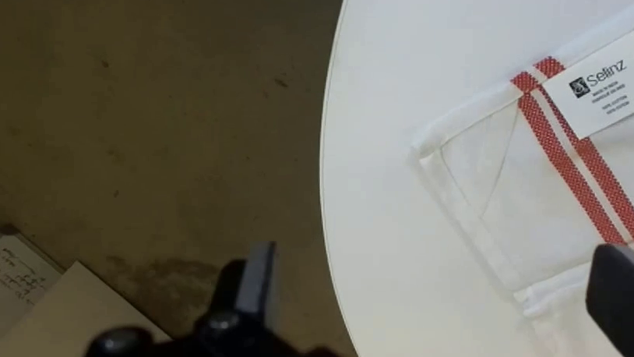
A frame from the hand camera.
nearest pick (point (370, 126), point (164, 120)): Point (370, 126)
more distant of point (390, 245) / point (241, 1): Point (241, 1)
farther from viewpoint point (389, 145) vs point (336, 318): Point (336, 318)
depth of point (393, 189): 0.377 m
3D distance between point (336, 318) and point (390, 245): 1.126 m
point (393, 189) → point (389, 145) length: 0.032 m
